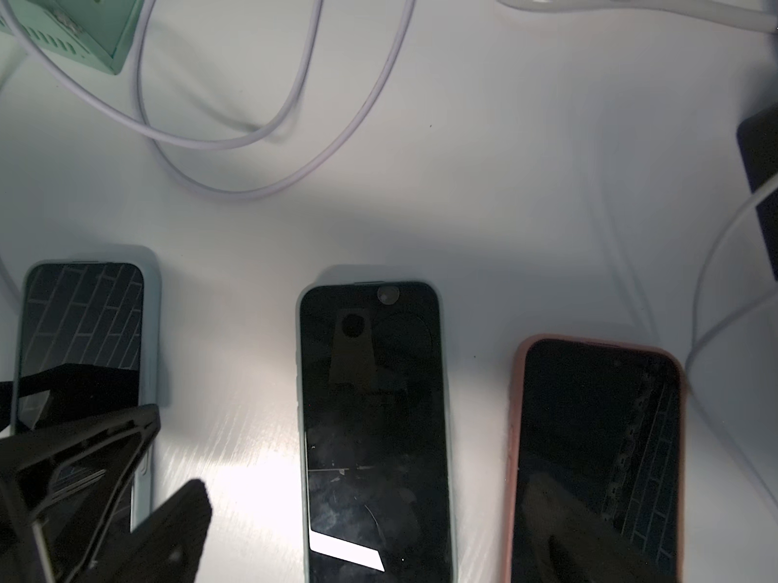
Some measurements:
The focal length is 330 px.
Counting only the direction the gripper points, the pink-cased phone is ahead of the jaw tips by 4.5 centimeters.
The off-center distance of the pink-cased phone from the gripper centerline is 11.3 centimeters to the right.
